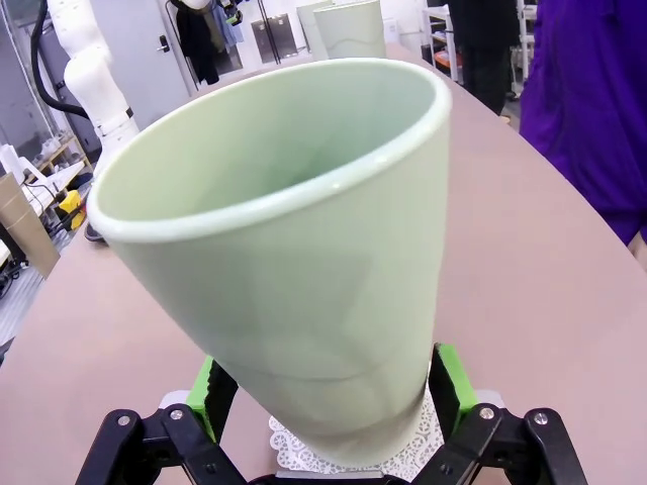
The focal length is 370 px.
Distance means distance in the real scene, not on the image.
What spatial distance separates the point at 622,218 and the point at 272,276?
54.1 cm

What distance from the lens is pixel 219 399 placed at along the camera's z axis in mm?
111

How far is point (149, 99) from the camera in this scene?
3.738 metres

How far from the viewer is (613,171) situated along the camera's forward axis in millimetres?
376

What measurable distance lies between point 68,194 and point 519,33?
2.551 m

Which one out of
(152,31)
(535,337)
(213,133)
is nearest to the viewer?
(213,133)

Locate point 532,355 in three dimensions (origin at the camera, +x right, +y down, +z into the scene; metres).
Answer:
(0.116, 0.058, 0.179)

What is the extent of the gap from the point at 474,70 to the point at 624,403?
2.505 metres

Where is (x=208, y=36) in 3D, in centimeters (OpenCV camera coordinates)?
(-124.9, -230.5, 333.5)

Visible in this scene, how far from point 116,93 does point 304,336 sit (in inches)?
37.56

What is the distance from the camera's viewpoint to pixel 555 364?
17.0 centimetres

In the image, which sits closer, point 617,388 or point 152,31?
point 617,388

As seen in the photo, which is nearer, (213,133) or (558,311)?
(213,133)

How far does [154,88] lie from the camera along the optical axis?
366.2cm

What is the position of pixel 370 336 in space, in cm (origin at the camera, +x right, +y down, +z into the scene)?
(0.9, 1.7, 7.3)

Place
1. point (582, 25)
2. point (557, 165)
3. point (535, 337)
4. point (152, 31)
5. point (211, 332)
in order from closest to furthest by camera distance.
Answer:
1. point (211, 332)
2. point (535, 337)
3. point (582, 25)
4. point (557, 165)
5. point (152, 31)

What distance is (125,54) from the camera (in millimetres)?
3327

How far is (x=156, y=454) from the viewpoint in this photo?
0.283ft

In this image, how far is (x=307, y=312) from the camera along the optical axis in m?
0.061

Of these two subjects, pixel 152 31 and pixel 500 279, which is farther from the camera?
pixel 152 31

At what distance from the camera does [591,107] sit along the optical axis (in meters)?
0.367

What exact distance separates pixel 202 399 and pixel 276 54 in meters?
4.210

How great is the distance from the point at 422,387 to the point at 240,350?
0.241 ft
